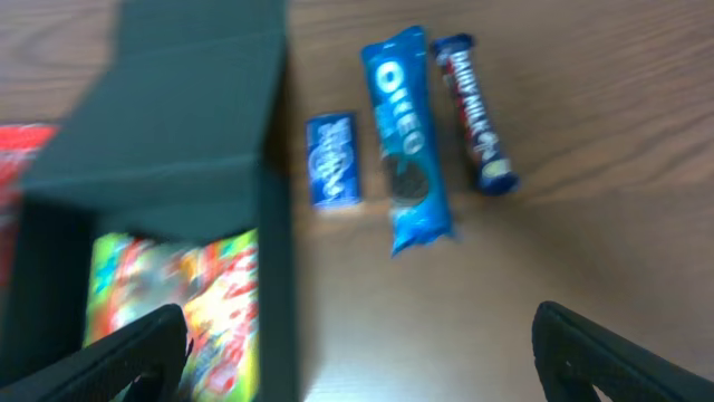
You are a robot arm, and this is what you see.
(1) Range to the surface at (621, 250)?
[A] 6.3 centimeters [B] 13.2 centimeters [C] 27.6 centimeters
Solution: C
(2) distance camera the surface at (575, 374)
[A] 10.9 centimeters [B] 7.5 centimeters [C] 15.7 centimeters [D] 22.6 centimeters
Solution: B
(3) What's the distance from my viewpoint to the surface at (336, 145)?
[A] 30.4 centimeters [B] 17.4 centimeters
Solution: A
